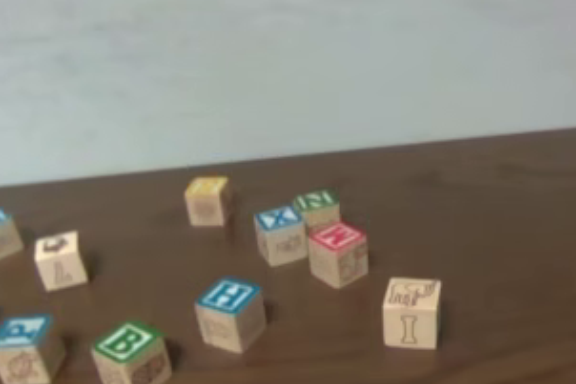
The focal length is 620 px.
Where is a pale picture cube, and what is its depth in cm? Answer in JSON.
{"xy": [128, 350], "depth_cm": 33.8}
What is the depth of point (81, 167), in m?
0.631
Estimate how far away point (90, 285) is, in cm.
45.6
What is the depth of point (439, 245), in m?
0.455
